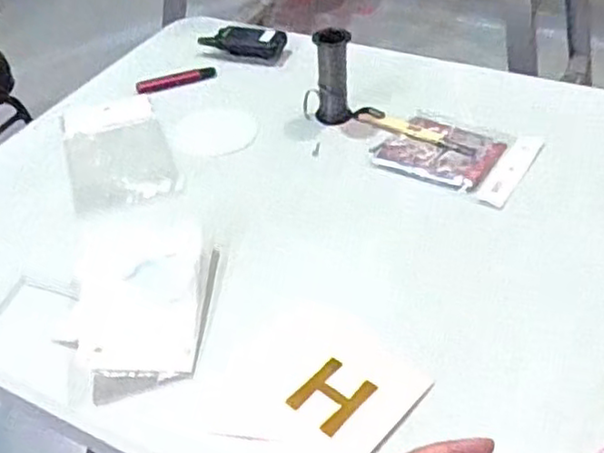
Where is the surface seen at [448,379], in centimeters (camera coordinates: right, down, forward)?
(13.1, 13.8, 62.3)

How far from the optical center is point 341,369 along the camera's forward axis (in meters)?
0.632

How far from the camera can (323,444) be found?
58.2cm

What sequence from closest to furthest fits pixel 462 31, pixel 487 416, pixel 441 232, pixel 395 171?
pixel 487 416 → pixel 441 232 → pixel 395 171 → pixel 462 31

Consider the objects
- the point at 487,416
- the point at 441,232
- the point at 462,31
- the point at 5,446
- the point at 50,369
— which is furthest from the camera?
the point at 462,31

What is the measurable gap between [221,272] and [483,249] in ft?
0.929

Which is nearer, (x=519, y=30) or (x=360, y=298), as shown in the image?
(x=360, y=298)

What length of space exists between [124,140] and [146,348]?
0.386 metres

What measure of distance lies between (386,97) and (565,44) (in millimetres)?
782

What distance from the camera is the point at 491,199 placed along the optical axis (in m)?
0.805

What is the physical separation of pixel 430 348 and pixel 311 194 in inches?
10.04

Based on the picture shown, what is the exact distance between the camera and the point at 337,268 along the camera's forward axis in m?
0.741

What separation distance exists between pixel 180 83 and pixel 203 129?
0.133 meters

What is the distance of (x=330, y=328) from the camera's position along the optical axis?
676 mm

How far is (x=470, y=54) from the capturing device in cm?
269.3

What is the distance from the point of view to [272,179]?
2.776 feet

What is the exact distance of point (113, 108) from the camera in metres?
0.987

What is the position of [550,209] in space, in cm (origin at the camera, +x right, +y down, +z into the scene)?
(27.9, -1.9, 78.6)

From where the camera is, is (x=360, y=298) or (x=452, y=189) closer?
(x=360, y=298)

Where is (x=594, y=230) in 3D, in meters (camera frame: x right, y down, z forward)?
(0.315, 0.004, 0.755)

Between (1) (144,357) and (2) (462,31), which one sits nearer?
(1) (144,357)

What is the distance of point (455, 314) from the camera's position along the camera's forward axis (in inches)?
27.03

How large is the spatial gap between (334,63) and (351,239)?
262mm
